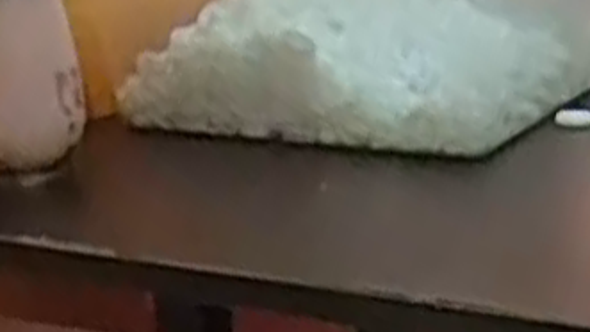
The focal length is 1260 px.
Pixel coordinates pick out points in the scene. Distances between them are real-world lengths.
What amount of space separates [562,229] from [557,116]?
0.084m

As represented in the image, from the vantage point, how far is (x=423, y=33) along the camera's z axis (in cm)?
80.3

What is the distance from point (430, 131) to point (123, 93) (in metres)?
0.216

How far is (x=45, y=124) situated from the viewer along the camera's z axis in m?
0.683

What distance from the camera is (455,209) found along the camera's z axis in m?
0.708

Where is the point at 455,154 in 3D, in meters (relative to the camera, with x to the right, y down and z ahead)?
(0.089, -0.006, 0.693)

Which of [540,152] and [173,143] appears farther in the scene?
[173,143]

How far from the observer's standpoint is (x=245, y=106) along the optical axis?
0.753 metres

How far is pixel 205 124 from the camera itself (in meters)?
0.778

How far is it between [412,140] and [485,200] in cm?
5.3

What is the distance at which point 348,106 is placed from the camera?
0.712 m

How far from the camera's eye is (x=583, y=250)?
27.39 inches

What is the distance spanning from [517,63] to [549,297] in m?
0.184

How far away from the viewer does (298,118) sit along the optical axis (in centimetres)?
73.4

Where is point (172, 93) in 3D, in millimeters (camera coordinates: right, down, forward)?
(-75, -44, 778)

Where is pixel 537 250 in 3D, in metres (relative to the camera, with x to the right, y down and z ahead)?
(0.139, 0.049, 0.713)

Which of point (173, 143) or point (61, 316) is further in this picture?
point (173, 143)

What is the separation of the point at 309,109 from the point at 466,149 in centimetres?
9.6

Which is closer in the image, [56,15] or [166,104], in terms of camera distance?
[56,15]

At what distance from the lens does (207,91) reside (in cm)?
76.2

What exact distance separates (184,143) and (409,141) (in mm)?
148
